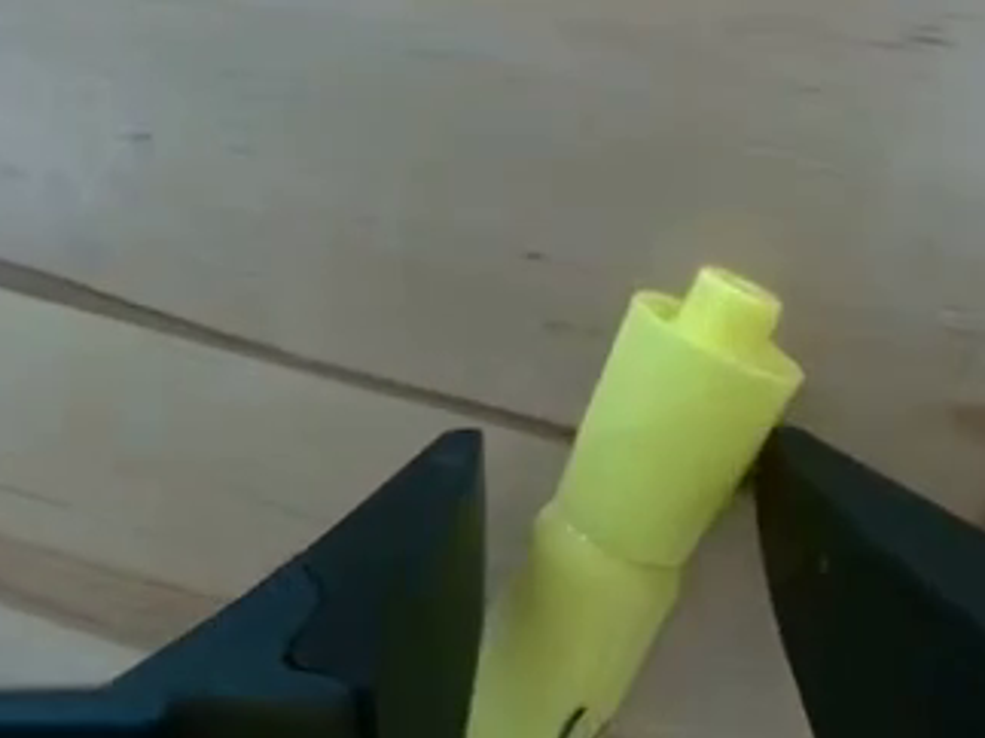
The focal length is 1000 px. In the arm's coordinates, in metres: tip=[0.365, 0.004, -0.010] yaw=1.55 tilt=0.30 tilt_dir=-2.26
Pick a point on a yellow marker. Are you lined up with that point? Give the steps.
Yellow marker: pixel (651, 477)
Going straight down, the gripper lands at: (640, 478)
Offset right in the image ≈ 0.002 m
Offset up in the image ≈ 0.003 m
Image right, in the arm's axes = (cos(yaw), sin(yaw)) = (cos(1.55), sin(1.55)) = (0.021, 1.000)
Image up, in the arm's axes = (-sin(yaw), cos(yaw)) = (-1.000, 0.021)
Move = offset right × image right + offset up × image up = 0.002 × (0.021, 1.000) + 0.003 × (-1.000, 0.021) = (-0.003, 0.002) m
Target = tip + move = (0.365, 0.004) + (-0.003, 0.002) = (0.362, 0.006) m
Distance to move = √((-0.003)² + 0.002²) = 0.004 m
Lined up (within 0.02 m)? 0.004 < 0.02, so yes
